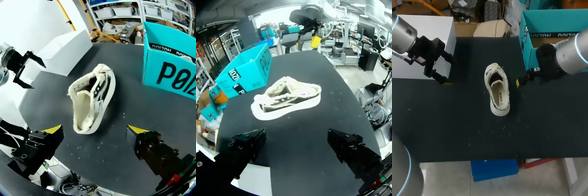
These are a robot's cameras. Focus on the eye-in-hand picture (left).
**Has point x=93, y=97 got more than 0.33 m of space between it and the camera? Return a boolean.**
false

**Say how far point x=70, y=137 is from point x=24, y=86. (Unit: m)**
0.255 m

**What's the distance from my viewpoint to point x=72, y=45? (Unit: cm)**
38.5 cm

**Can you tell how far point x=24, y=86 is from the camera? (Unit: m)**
0.223 m

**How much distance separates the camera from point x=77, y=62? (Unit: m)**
0.466 m

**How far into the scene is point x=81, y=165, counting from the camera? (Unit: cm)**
22.2 cm

